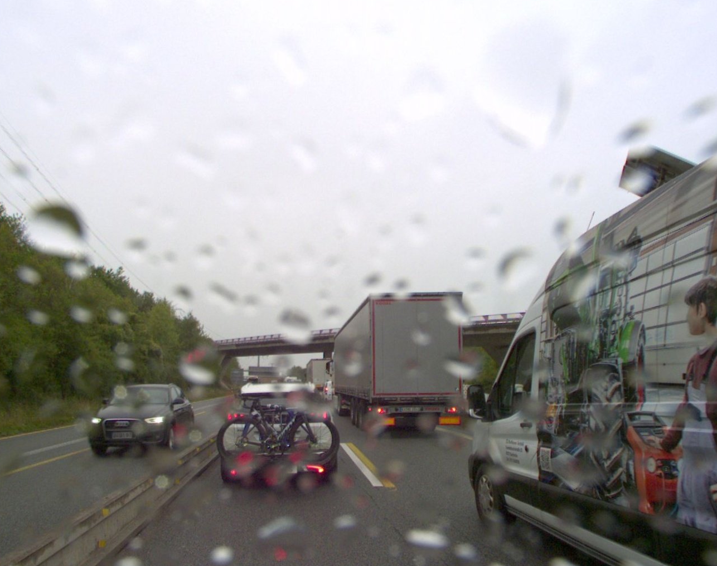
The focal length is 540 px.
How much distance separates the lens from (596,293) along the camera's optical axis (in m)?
3.91

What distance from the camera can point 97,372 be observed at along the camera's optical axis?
30819 mm

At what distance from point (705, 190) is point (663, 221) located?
0.31 meters

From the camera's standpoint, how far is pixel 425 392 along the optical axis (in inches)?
581

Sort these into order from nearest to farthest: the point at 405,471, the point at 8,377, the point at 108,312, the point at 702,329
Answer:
the point at 702,329 → the point at 405,471 → the point at 8,377 → the point at 108,312

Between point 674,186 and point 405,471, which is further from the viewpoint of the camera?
point 405,471

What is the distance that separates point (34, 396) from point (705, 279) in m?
27.1

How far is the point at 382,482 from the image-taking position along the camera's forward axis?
7.99 metres

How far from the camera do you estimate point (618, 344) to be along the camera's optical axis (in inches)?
139

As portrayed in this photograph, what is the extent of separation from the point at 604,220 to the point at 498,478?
2.68m

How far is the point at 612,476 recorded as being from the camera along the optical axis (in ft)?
11.4

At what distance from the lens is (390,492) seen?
7.12m

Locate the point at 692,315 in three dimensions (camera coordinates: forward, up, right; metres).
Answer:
(2.99, -0.20, 1.65)

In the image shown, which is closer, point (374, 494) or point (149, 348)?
point (374, 494)

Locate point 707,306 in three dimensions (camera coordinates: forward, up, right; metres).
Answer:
(2.91, -0.15, 1.67)

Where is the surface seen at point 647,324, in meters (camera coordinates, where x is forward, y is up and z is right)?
(3.30, -0.26, 1.60)

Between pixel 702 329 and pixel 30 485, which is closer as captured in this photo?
pixel 702 329

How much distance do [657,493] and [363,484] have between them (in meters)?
4.82

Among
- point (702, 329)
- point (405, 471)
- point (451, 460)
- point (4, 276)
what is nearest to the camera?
point (702, 329)

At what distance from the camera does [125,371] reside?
37266 millimetres

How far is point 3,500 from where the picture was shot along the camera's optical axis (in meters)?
6.30

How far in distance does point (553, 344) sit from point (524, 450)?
1.01 meters

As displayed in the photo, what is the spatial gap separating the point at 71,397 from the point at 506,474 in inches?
1203
